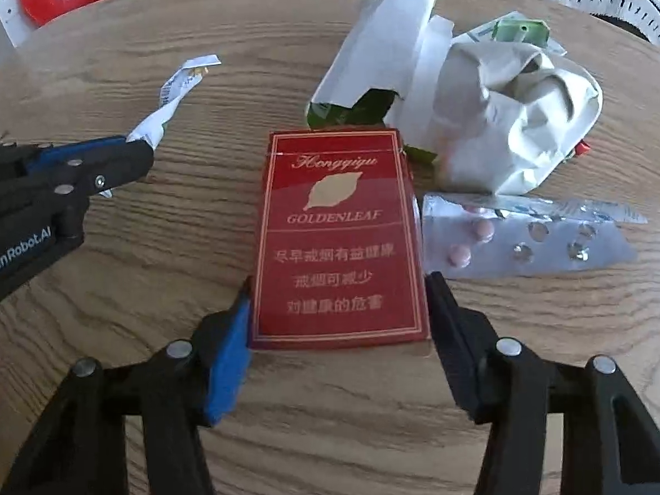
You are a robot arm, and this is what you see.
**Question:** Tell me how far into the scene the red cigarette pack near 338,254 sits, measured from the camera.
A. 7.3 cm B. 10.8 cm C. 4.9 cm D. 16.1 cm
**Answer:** B.

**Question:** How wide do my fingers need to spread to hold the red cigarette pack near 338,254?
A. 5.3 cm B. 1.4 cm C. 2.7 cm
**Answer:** A.

